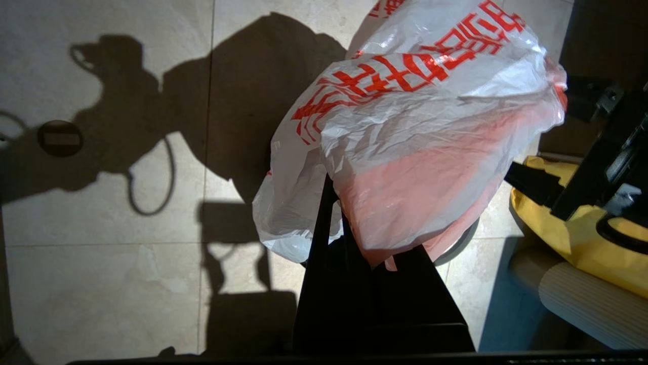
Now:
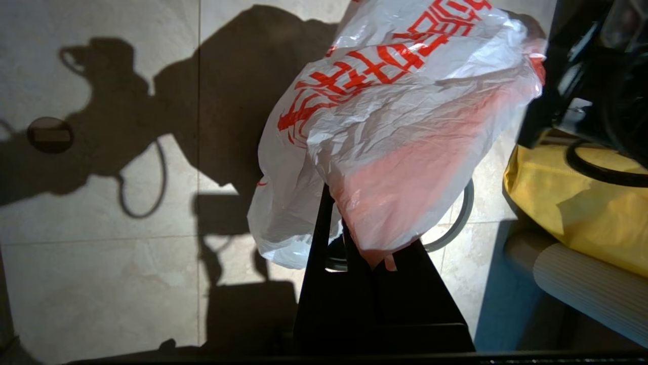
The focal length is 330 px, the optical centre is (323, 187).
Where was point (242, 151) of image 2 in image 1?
[249, 159]
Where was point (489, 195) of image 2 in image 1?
[496, 211]
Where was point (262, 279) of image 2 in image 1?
[264, 288]
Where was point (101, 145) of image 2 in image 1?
[109, 149]
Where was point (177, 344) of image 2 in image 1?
[176, 352]
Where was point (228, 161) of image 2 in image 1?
[235, 168]
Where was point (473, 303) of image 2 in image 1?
[476, 320]
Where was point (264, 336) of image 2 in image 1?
[263, 345]
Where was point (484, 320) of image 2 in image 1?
[487, 337]
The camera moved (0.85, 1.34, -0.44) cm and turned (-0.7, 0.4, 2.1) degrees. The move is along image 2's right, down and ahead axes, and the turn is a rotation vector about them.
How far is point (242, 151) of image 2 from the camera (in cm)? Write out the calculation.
In image 1: (249, 159)
Lens distortion: small
Corrected for the turn = (249, 159) rotated by (0.7, -0.4, -2.1) degrees = (245, 158)
Parallax in y = 158 - 151 = 7 px, too small to triangulate
Estimated depth ≈ 63.8 cm
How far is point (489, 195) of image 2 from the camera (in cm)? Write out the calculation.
In image 1: (496, 211)
Lens distortion: small
Corrected for the turn = (496, 211) rotated by (0.7, -0.4, -2.1) degrees = (494, 201)
Parallax in y = 201 - 195 = 6 px, too small to triangulate
Estimated depth ≈ 85.1 cm
